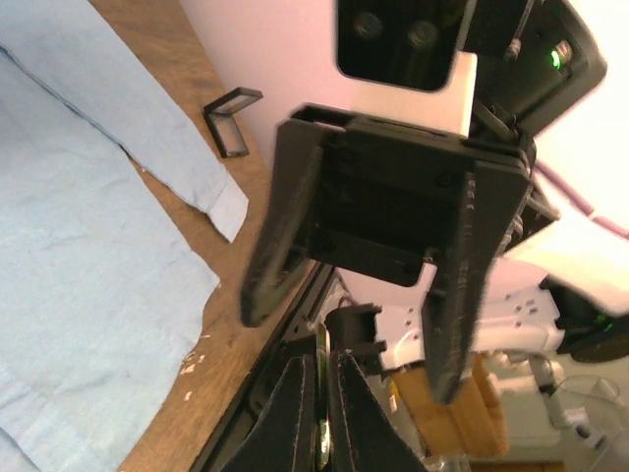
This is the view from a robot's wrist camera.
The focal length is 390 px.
Input: Guess how far the shirt sleeve at (212, 193) is from the lens. Give it in centimeters. Leave out the unit.
Output: 51.3
Input: Distance of the surface at (40, 73) from the lens? Give it in centimeters. Leave out the unit.
Output: 35.3
Input: Which of the surface at (545, 25) and the surface at (409, 381) is at the front, depth-wise?
Output: surface at (545, 25)
Input: In this picture, how far from the camera is the surface at (140, 103)? Give it in centimeters. Leave out the unit.
Output: 45.8
Input: Find the distance between the surface at (63, 344) and the camera. Give it in centimeters. Leave out the unit.
Output: 29.0
Input: With the surface at (47, 61) as zero, what's the depth of the surface at (189, 213)? Give it in centimeters. Leave out the unit.
Output: 11.0
Input: How far off is the surface at (63, 344) from the shirt sleeve at (212, 193)? Give it in centimeters. Leave out the unit.
Output: 26.9
